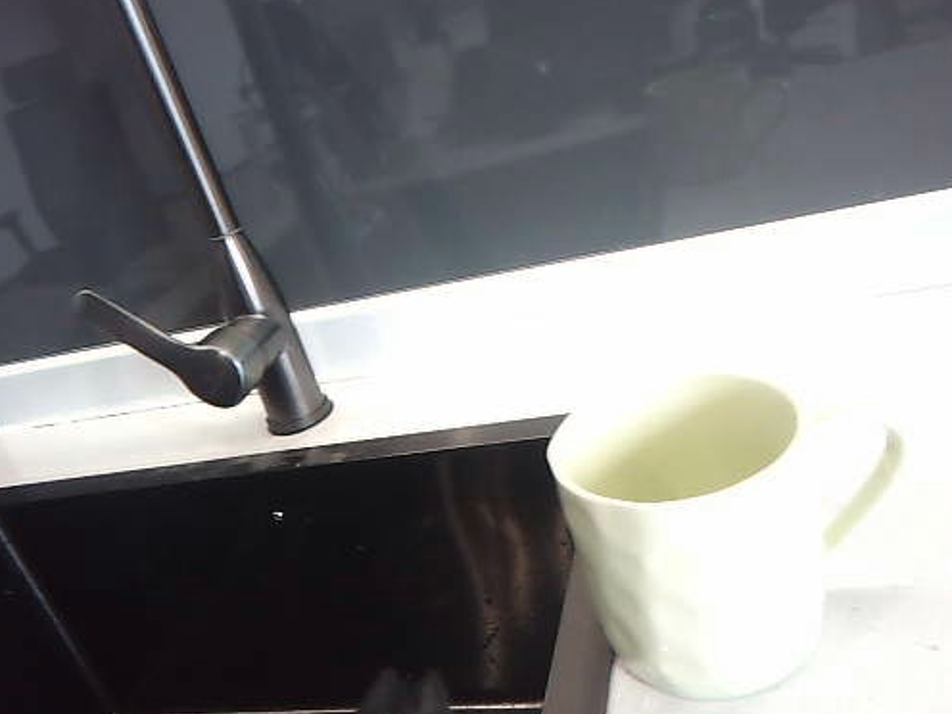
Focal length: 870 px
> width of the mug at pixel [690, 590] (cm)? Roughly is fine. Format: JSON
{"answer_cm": 10}
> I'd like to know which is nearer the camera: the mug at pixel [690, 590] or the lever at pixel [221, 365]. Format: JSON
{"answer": "mug"}
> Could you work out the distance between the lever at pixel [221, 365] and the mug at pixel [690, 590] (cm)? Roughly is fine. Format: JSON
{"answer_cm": 35}
